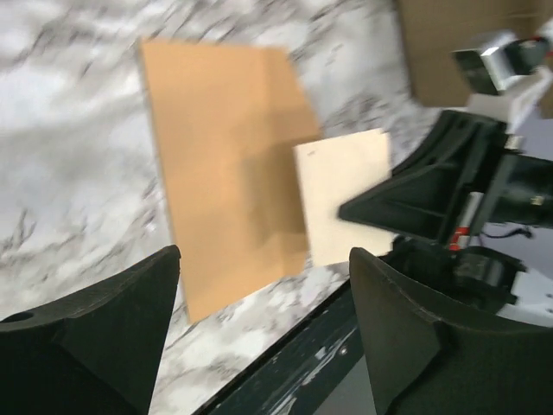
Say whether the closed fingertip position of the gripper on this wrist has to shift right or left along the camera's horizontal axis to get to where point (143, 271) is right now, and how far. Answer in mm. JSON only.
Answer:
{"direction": "left", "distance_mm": 38}

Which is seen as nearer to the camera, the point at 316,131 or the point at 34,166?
the point at 34,166

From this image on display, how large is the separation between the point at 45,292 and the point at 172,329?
0.327ft

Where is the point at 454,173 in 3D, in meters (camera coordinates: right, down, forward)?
(0.134, -0.029, 0.256)

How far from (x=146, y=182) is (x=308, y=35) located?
0.700 feet

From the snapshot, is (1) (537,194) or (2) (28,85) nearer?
(2) (28,85)

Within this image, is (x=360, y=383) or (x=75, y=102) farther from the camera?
(x=360, y=383)

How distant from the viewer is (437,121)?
10.82 inches

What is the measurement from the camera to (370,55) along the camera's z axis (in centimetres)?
40.4

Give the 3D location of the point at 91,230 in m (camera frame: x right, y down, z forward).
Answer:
(-0.124, 0.012, 0.222)

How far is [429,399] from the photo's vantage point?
72 mm

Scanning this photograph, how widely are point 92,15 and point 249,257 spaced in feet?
0.712

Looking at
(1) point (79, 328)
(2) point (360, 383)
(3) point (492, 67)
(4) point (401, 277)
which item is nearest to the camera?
(1) point (79, 328)

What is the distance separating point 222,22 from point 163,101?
8.3 cm

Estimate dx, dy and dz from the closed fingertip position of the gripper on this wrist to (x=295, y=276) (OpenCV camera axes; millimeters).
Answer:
(24, 51, 220)

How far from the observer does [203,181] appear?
10.77 inches

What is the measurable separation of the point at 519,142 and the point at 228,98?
0.216 m

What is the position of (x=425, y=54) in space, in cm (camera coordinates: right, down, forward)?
(18.6, -20.0, 42.8)

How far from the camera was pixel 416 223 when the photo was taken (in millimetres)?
274

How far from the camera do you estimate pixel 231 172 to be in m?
0.291

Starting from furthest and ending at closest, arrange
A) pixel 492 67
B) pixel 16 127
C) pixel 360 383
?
pixel 360 383, pixel 492 67, pixel 16 127

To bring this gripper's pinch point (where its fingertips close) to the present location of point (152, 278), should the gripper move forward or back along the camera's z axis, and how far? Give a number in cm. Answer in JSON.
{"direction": "back", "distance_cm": 3.4}

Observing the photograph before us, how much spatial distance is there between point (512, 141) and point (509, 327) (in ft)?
0.693

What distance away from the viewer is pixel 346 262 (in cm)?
43.3

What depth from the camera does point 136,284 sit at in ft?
0.335

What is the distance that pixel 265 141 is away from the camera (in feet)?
1.023

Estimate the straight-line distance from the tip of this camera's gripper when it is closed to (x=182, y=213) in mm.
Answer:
137
